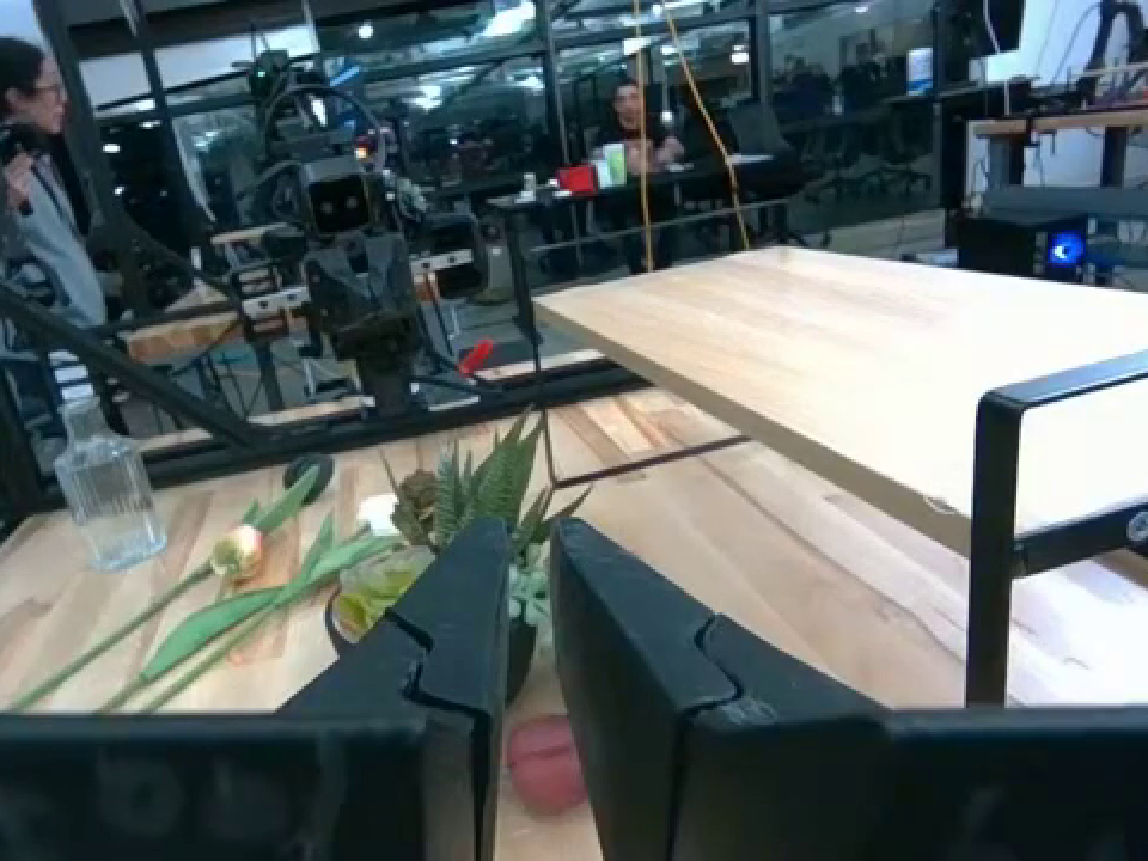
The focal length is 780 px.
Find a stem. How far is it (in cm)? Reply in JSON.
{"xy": [199, 575], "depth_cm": 55.1}
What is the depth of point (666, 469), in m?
0.59
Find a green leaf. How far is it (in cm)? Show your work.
Location: (204, 625)
Opposite edges: (149, 662), (263, 588)
Size in the image = sqrt((263 - 149)^2 + (662 - 588)^2) = 136 px
Physical size: about 8.0 cm
Depth = focal length * physical size / size in the image = 780 * 8.0 / 136 = 45.9 cm
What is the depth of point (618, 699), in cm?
7.6
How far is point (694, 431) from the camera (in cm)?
64.5
